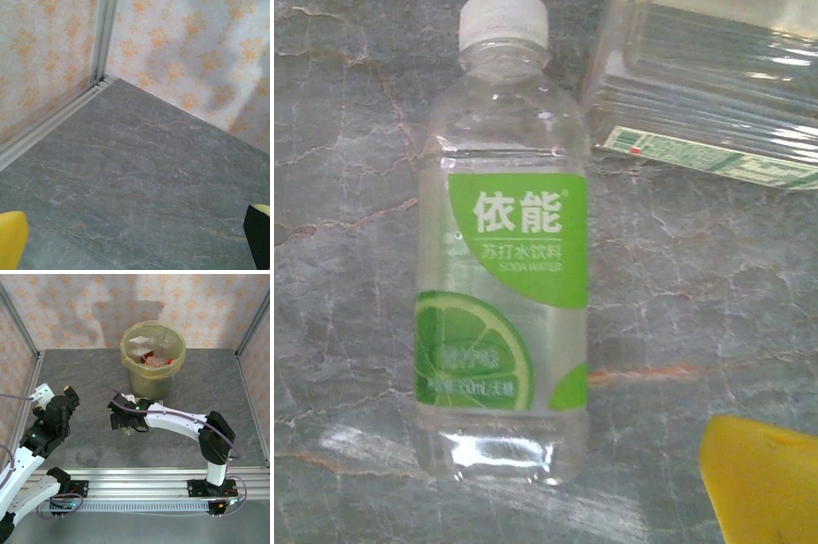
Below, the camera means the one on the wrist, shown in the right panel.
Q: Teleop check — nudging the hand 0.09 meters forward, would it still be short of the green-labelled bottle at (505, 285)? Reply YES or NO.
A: NO
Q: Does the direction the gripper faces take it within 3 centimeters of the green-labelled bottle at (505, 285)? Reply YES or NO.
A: YES
